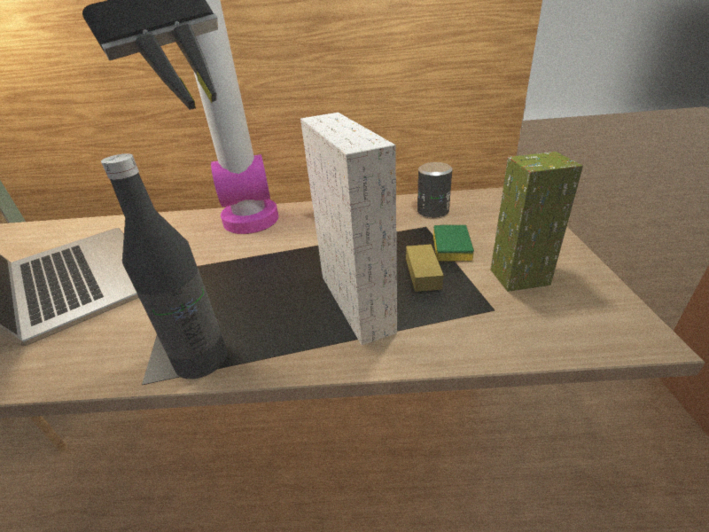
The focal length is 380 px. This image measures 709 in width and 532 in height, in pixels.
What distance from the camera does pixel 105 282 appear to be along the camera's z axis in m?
0.736

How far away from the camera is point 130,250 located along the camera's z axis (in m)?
0.431

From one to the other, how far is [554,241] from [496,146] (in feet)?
1.788

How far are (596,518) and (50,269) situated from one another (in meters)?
1.616

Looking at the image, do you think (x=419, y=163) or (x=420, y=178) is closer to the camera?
(x=420, y=178)

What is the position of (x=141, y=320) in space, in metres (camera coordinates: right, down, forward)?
(-0.362, 0.093, 0.653)

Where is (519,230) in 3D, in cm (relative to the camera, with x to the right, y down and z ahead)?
(25.1, -5.4, 58.3)

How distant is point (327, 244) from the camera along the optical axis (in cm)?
60.6

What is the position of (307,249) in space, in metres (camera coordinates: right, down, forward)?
(-0.099, -0.034, 0.806)

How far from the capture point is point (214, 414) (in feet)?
5.183

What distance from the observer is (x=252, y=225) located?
0.871m

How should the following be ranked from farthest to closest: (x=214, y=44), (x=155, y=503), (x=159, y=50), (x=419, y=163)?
(x=155, y=503)
(x=419, y=163)
(x=214, y=44)
(x=159, y=50)

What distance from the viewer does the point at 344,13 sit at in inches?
34.66

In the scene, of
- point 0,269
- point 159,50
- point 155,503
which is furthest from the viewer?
point 155,503

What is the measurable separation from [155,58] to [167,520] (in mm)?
1412

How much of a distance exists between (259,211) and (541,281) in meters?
0.612

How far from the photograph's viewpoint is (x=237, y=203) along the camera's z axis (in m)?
0.869

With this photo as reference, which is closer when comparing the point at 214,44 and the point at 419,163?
the point at 214,44

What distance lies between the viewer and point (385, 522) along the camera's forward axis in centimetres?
120.7

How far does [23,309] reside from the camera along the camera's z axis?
2.241 ft

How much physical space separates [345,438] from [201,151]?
1113mm

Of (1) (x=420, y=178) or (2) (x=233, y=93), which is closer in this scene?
(2) (x=233, y=93)

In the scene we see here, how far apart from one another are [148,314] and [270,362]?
0.174 meters
